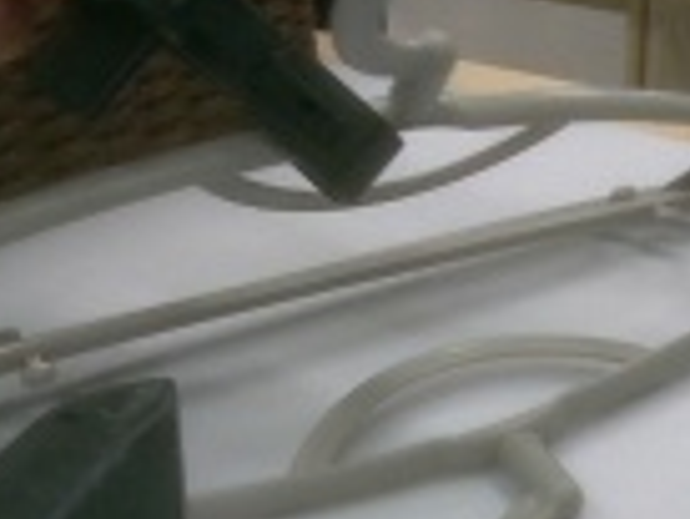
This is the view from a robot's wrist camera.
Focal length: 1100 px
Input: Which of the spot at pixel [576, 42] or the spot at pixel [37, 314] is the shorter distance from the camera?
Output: the spot at pixel [37, 314]
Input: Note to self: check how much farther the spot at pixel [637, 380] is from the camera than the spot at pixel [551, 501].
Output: approximately 1.8 inches
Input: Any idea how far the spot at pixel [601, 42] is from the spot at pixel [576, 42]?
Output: approximately 2.0 inches
